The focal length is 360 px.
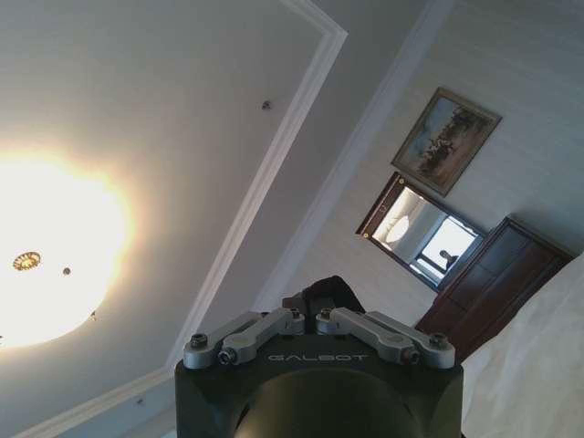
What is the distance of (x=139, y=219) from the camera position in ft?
8.065

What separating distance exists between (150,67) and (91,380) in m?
2.762

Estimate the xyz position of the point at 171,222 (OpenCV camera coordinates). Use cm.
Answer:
(-88.1, -0.3, 269.6)

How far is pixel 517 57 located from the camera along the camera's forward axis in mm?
2876

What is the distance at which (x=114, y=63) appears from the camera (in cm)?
177.1

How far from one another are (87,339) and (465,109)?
3.681 m

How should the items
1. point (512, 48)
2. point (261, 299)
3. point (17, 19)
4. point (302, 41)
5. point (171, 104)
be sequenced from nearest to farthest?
point (17, 19)
point (171, 104)
point (302, 41)
point (512, 48)
point (261, 299)

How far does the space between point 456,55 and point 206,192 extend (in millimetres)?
2482

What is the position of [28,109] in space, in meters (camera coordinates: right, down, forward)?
(-1.188, -0.518, 1.625)

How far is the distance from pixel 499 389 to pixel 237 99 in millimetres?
2224

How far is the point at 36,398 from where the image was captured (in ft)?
9.083

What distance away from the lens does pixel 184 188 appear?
2.600 metres

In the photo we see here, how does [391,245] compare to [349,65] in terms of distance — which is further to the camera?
[391,245]

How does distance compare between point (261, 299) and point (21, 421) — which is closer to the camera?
point (21, 421)

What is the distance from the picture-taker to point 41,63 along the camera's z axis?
61.60 inches

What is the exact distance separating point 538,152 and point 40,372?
4197 millimetres

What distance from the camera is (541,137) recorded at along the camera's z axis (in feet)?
9.243

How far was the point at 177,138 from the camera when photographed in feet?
7.527

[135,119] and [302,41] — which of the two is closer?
[135,119]

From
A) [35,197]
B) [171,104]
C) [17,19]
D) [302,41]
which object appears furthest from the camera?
[302,41]

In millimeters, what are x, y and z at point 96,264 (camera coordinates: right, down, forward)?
(-1220, 265, 2266)

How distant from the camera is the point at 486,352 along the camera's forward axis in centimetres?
116.6

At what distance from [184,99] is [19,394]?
8.074 feet
